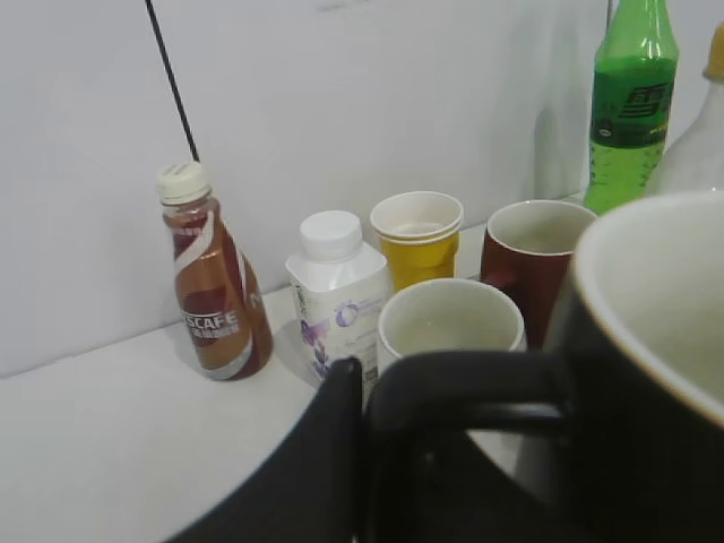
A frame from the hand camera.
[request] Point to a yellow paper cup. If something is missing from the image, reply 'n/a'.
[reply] (417,236)
